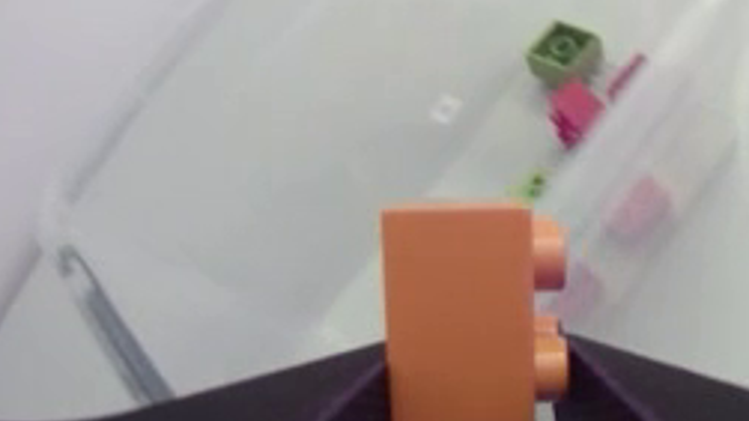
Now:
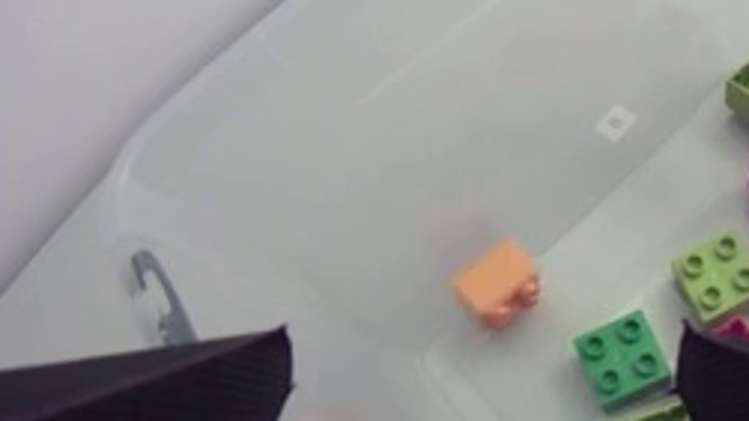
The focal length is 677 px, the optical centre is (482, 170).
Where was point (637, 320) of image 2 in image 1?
hidden
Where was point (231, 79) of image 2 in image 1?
[120, 124]
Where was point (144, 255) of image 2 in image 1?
[79, 258]
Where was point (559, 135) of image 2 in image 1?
[388, 126]
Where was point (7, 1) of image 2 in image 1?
out of view
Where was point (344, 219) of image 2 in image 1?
[227, 219]
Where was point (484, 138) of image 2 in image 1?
[324, 138]
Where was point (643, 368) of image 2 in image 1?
hidden
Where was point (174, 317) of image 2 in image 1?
[106, 296]
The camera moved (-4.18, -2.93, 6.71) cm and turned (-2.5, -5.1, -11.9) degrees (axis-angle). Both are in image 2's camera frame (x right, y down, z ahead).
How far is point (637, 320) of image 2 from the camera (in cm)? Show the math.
In image 1: hidden, so can't triangulate
Depth by eye: about 26.6 cm
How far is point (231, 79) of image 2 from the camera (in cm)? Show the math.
In image 1: (120, 124)
Lens distortion: too large to triangulate
Depth by eye: about 18.2 cm
